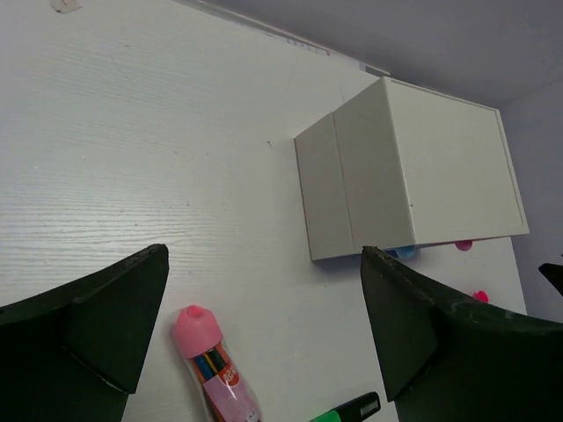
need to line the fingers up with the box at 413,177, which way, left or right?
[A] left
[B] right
[B]
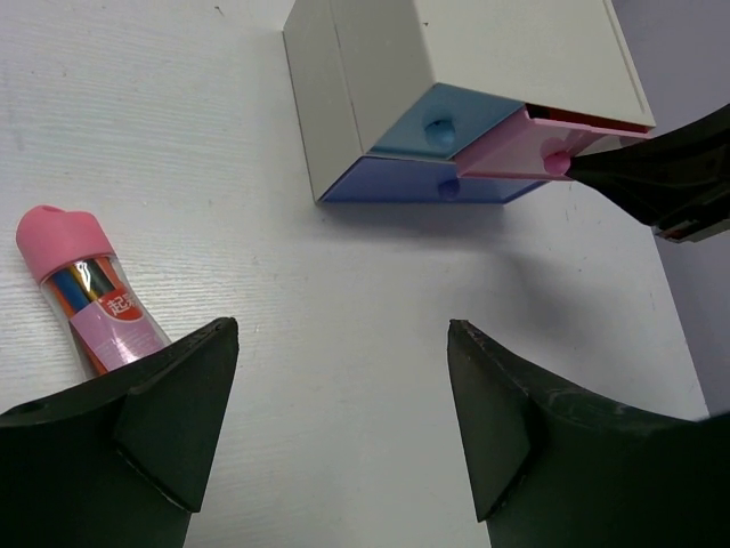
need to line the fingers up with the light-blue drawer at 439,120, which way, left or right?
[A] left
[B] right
[B]
